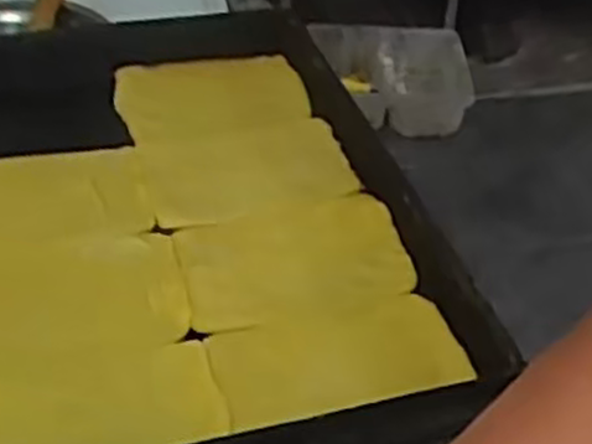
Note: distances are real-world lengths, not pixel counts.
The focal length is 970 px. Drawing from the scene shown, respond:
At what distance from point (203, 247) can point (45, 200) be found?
107mm

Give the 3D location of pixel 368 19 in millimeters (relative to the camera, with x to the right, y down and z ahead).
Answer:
(159, -443, 2142)

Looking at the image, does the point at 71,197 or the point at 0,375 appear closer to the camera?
the point at 0,375

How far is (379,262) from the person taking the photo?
1.983 feet

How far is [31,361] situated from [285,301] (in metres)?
0.150

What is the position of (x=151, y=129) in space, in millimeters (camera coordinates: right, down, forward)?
(-100, -64, 677)

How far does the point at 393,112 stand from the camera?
83.36 inches

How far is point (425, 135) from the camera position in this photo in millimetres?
2192

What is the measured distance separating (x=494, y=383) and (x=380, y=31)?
1762mm

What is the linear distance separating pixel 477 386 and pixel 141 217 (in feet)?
0.802

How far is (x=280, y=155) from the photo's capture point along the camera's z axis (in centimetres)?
67.4

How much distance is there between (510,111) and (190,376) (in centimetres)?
182.6

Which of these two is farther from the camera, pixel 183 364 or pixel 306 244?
pixel 306 244

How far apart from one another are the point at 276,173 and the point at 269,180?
11mm

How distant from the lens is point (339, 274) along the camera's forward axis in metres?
0.598

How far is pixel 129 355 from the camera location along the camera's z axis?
1.770ft

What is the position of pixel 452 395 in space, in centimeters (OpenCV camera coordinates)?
(7.9, 8.7, 48.5)

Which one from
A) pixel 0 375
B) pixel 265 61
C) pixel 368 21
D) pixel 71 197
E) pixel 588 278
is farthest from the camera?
pixel 368 21

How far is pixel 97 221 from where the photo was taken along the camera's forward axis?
0.595m

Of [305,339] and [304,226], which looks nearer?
[305,339]

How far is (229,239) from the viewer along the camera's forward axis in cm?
60.4

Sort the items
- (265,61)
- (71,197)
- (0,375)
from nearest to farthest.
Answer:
(0,375)
(71,197)
(265,61)

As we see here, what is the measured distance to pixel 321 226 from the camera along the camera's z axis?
0.623 m
